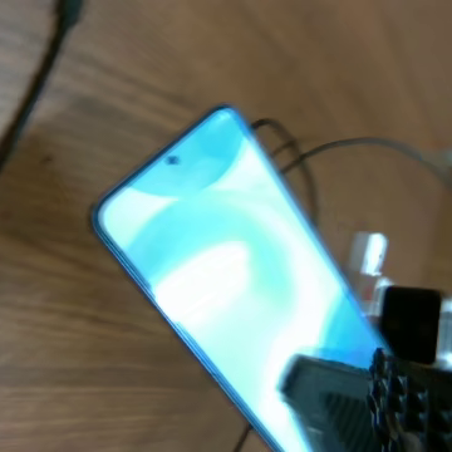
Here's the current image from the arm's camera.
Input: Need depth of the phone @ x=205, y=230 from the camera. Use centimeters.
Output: The range from the camera to the phone is 15 centimetres.
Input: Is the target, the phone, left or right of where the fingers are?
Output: Horizontally, the phone is offset from the gripper to the right.
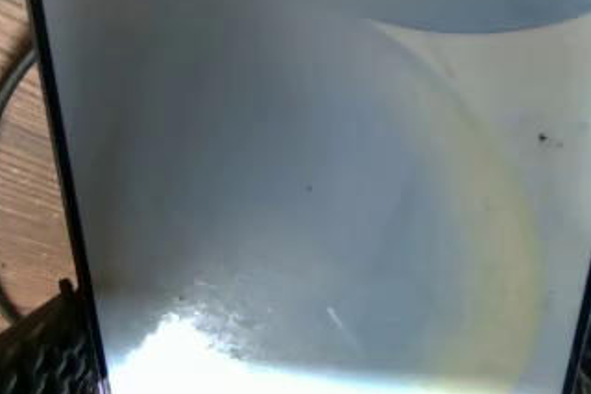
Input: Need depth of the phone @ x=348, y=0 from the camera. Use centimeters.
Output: The range from the camera to the phone is 7 centimetres.
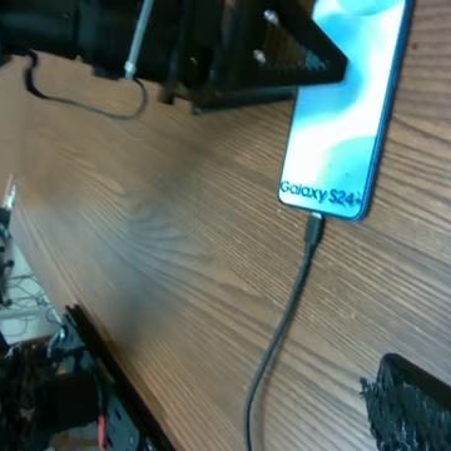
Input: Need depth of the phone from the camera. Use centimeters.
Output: The range from the camera to the phone is 28 centimetres.
